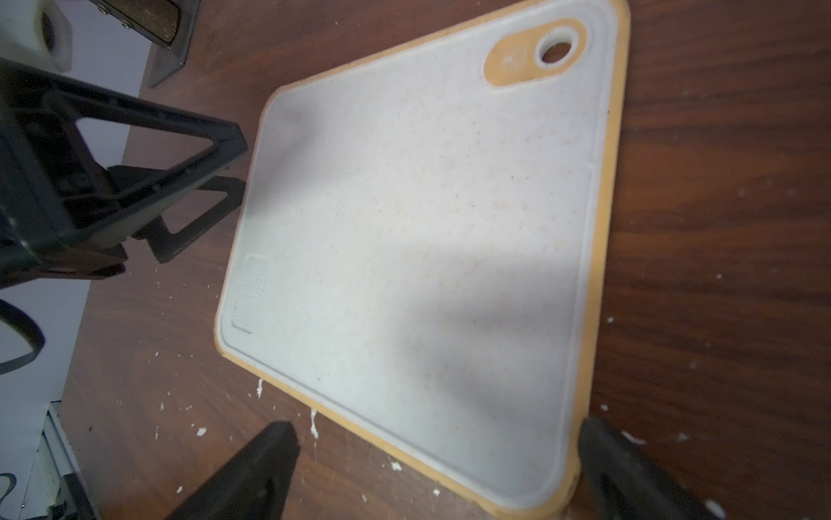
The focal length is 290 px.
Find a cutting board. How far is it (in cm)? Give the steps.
Location: (411, 300)
Endpoints: (390, 457), (443, 30)
Size in pixels = √((443 - 390)² + (457 - 30)²) = 430 px
Real size ≈ 20.3 cm
Depth = focal length · real size / size in pixels = 290 · 20.3 / 430 = 13.7 cm
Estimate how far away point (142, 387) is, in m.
0.297
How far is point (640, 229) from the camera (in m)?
0.101
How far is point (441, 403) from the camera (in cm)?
12.5
